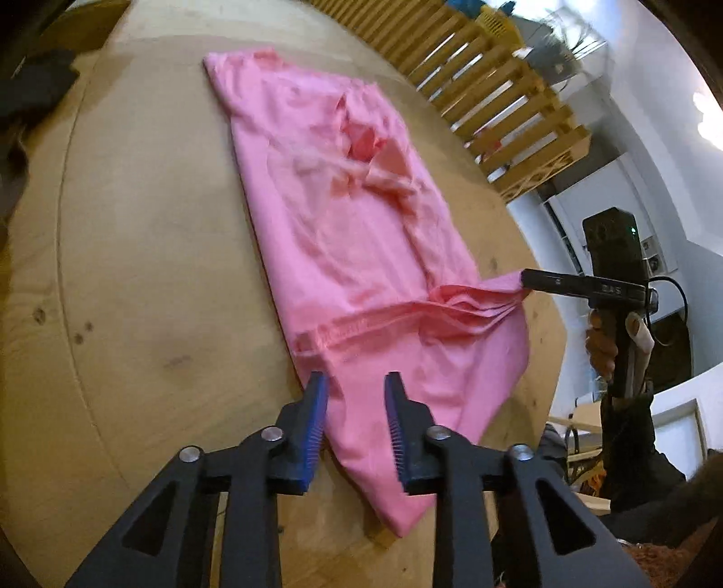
- nearer item, point (442, 346) vs point (545, 197): point (442, 346)
- camera proximity point (199, 216) vs point (417, 115): point (199, 216)
- 3D dist point (292, 83) to point (438, 393): 12.4 inches
- range point (545, 197) to point (417, 115): 172.5 inches
- point (438, 393) camera depth: 7.2 inches
- lens-to-point (463, 409) distance: 7.4 inches
- point (292, 83) depth estimate: 8.4 inches
